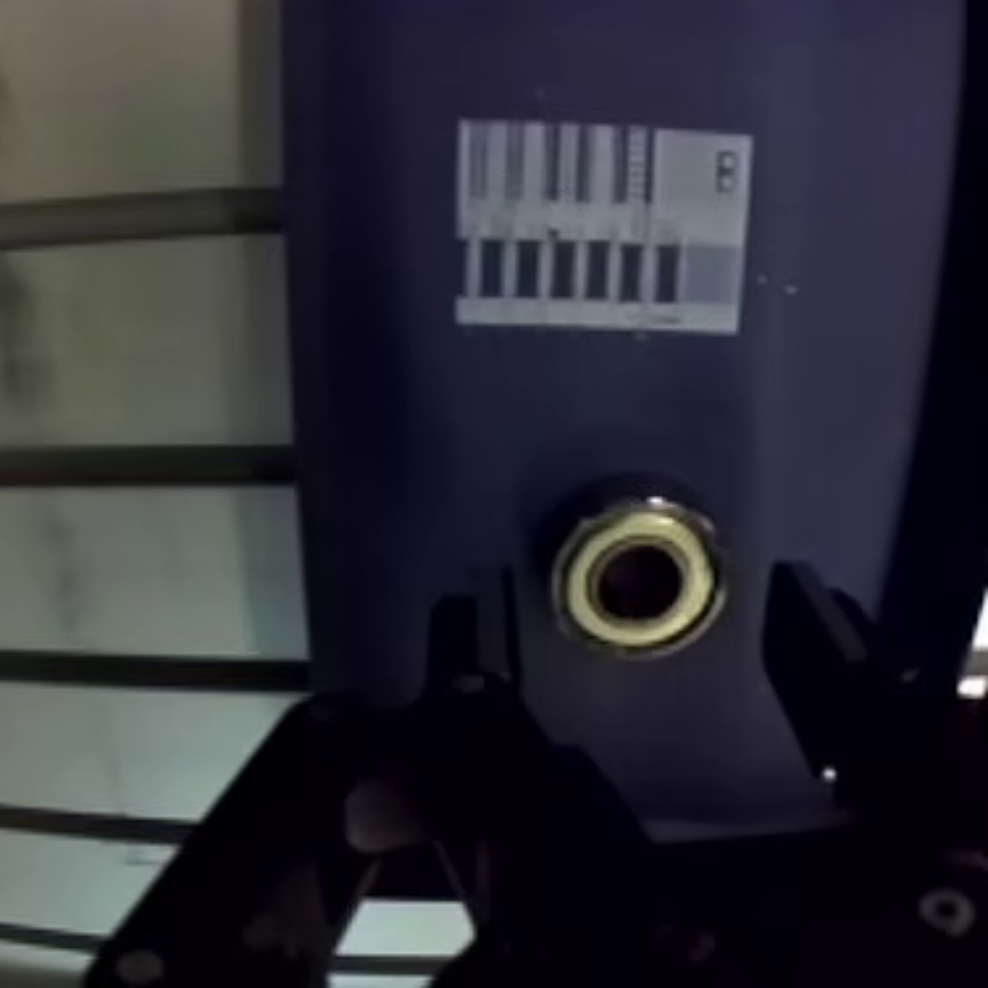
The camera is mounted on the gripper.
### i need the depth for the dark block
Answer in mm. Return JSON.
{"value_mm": 176}

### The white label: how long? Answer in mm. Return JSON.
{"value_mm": 51}

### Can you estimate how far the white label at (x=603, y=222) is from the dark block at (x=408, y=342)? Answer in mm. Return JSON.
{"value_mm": 40}

